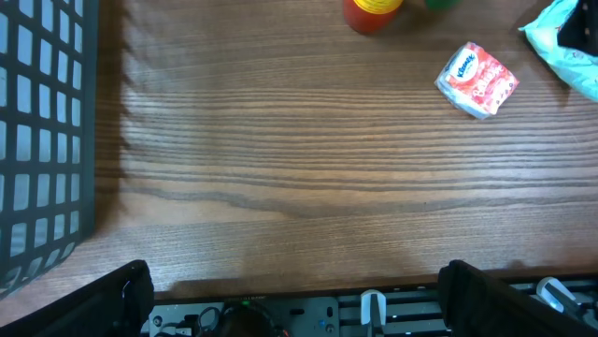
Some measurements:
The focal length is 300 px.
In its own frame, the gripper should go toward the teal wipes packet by 29.3 centimetres to the right and 3.1 centimetres up.
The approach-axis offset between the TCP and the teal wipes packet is 26.8 centimetres.
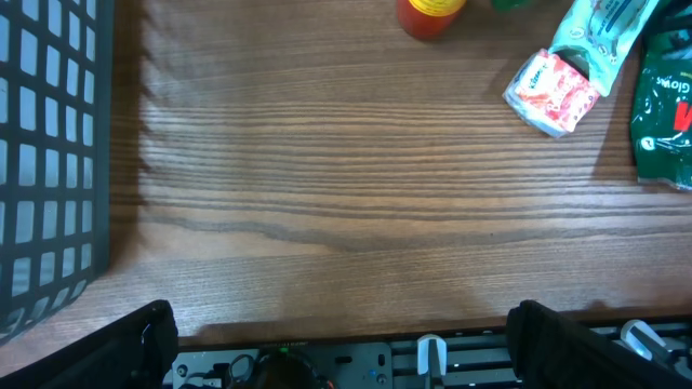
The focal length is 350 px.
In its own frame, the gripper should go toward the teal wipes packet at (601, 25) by 24.4 centimetres to the right and 7.2 centimetres up.
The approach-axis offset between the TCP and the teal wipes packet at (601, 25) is 30.1 centimetres.
